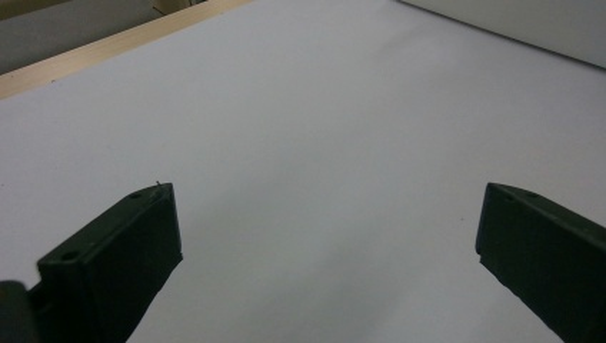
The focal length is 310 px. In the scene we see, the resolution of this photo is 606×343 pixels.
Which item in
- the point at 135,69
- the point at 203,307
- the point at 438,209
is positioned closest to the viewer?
the point at 203,307

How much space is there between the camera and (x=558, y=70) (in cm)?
29.7

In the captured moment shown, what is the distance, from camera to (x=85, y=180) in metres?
0.226

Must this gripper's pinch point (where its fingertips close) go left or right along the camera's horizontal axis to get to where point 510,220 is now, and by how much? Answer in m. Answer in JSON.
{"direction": "right", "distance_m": 0.045}

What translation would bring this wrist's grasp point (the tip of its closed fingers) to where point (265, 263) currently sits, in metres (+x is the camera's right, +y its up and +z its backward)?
(-0.032, -0.048, -0.072)

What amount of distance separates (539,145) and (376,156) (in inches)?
5.05

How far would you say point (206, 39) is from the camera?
0.353 m

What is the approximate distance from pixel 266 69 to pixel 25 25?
223.6 cm

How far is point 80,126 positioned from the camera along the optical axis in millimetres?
264

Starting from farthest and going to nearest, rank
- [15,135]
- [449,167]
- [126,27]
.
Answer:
[126,27], [15,135], [449,167]

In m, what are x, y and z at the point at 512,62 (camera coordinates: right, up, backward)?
(0.211, 0.111, -0.310)

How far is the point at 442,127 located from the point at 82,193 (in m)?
0.279

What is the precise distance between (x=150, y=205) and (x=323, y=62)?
278 millimetres

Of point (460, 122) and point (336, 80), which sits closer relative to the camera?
point (460, 122)

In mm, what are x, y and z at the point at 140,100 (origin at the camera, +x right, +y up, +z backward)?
(-150, 66, -285)

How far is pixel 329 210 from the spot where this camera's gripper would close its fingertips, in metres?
0.097

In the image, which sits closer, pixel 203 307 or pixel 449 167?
pixel 203 307

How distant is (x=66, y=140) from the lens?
0.252 metres

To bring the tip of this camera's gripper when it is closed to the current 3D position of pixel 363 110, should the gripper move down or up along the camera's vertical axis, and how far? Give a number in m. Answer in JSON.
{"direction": "up", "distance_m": 0.061}

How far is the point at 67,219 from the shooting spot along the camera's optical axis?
0.205m

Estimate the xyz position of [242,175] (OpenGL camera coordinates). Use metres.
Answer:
(-0.045, -0.002, -0.228)

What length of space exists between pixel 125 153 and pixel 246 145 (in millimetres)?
95

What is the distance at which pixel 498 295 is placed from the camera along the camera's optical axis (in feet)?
0.561

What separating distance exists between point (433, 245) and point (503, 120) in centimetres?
14.2

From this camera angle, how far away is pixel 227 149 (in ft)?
0.804

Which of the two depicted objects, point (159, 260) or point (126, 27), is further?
point (126, 27)

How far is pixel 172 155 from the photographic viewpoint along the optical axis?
0.794ft
